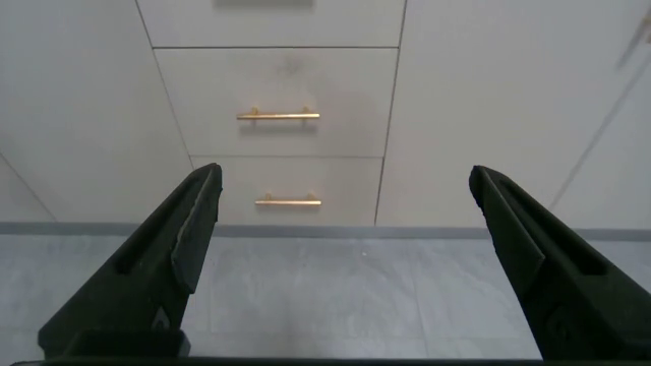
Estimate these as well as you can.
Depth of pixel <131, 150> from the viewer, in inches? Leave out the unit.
28.1

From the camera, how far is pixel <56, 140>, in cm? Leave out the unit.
70.2

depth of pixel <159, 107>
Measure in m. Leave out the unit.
0.631

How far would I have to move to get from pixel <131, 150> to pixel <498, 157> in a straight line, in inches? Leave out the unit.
31.4

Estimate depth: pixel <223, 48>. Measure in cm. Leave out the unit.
54.9

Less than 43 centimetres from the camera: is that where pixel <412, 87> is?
No.

